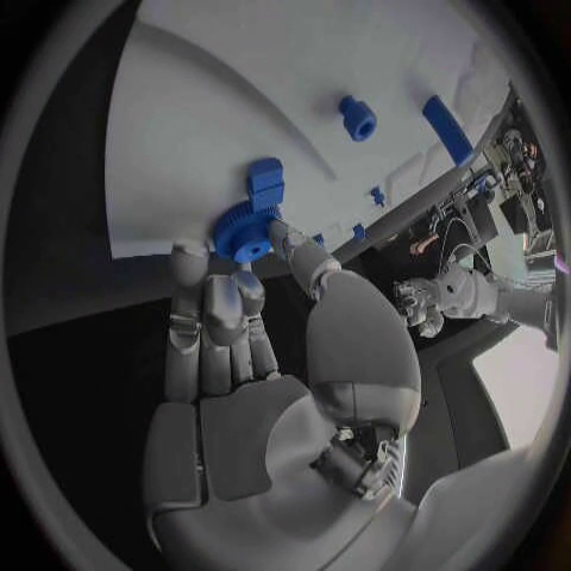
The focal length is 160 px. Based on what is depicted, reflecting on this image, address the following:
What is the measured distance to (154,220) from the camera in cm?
7.8

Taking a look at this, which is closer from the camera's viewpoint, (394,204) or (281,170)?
(281,170)

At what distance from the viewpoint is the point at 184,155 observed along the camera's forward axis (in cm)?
5.7

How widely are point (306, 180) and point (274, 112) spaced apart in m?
0.060

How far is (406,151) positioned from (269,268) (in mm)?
254

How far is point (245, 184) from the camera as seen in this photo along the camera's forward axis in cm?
9.4

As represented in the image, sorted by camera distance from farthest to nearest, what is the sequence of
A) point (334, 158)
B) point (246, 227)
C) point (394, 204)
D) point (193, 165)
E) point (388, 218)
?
point (388, 218), point (394, 204), point (246, 227), point (334, 158), point (193, 165)

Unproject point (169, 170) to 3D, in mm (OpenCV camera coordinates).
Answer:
(-54, -44, 59)

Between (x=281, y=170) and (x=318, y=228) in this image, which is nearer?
(x=281, y=170)

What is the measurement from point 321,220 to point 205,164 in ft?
0.509

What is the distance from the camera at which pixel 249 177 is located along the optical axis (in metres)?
0.085

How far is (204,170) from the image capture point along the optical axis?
7.0 cm

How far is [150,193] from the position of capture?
0.203 feet

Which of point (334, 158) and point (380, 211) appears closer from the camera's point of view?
point (334, 158)

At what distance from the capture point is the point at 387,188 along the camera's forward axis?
176 millimetres

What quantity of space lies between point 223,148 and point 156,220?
2.20 inches

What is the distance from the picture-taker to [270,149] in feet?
0.253

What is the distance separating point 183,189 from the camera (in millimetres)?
73

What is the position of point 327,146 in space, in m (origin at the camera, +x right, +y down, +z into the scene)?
(0.026, -0.062, 0.075)

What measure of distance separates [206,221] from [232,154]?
50 mm

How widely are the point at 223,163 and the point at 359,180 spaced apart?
13.4cm

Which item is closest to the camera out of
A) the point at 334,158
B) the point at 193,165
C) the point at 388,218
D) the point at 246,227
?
the point at 193,165

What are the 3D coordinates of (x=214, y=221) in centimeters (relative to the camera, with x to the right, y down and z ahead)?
(-5.0, -3.8, 11.1)
